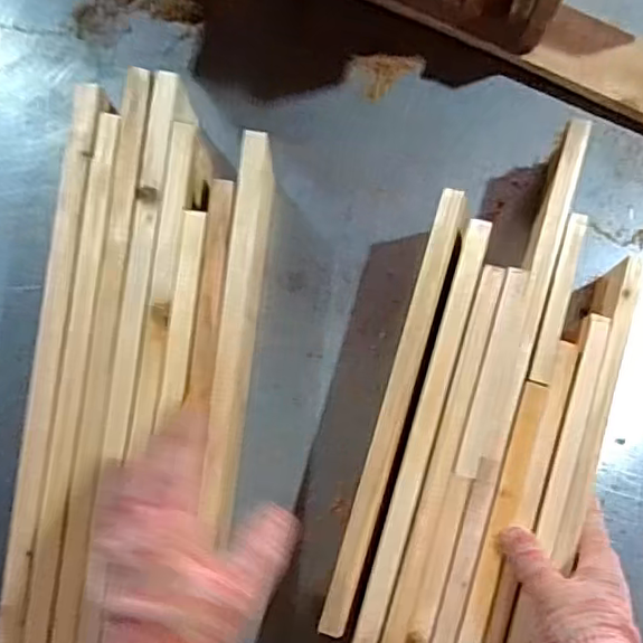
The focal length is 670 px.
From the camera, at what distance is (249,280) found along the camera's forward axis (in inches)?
22.33

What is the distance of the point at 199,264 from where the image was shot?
0.566 meters

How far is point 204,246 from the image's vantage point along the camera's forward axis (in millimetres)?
569

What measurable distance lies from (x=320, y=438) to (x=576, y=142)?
0.343m

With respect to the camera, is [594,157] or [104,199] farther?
[594,157]

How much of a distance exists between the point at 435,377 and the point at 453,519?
0.118 meters

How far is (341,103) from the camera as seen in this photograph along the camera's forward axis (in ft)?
2.243

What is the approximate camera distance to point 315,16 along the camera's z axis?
675 millimetres

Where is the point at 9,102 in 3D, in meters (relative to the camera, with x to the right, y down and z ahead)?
(-0.278, -0.189, 0.676)

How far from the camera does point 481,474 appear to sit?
52.1 cm

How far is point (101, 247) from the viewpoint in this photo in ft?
1.866

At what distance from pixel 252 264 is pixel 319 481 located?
0.201 meters

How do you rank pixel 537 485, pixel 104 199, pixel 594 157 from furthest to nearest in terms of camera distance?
1. pixel 594 157
2. pixel 104 199
3. pixel 537 485

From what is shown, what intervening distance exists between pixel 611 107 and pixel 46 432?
0.590 metres

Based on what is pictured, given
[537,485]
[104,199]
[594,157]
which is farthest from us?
[594,157]

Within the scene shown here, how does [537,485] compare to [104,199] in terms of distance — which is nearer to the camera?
[537,485]

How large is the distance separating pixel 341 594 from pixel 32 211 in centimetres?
43.8

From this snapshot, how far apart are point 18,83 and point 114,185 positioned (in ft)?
0.589

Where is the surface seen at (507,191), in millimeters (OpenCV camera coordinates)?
(184, -119, 658)

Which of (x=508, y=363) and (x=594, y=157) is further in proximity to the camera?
(x=594, y=157)

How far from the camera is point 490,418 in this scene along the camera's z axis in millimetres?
533

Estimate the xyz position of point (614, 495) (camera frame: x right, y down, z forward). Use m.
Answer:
(0.280, 0.168, 0.590)

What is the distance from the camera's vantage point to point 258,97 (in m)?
0.691
